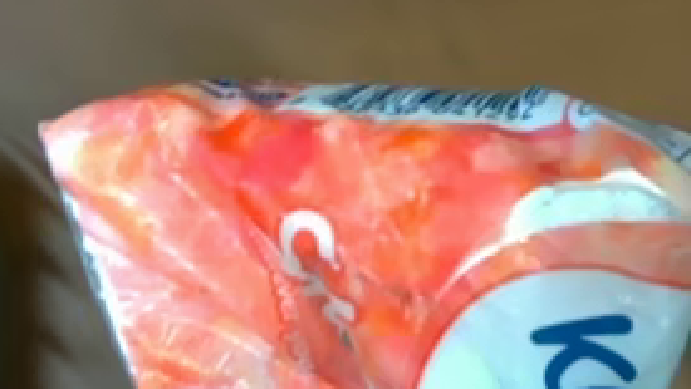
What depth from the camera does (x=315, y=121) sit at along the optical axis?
0.291 ft

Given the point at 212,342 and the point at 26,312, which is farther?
the point at 26,312

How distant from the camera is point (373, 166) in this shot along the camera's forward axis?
81 millimetres

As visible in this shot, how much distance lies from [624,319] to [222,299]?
0.051 metres

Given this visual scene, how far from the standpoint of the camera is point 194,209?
0.318ft

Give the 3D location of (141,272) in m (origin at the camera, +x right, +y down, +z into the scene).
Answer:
(-0.023, 0.009, 0.103)

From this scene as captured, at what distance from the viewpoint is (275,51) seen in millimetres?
446

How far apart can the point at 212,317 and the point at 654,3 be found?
39.6cm

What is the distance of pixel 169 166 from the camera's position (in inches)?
3.82

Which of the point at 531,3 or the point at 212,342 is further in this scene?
the point at 531,3

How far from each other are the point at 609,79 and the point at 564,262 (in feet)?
1.269

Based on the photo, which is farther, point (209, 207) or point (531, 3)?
point (531, 3)

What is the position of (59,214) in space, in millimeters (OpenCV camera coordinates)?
(-138, 10, 442)

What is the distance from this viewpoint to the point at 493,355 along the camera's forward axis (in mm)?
68

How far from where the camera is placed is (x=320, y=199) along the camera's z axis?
0.282 ft

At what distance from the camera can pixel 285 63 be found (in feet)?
1.457

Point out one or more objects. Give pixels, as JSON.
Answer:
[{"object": "crinkled orange-white kleenex pack", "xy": [345, 274]}]
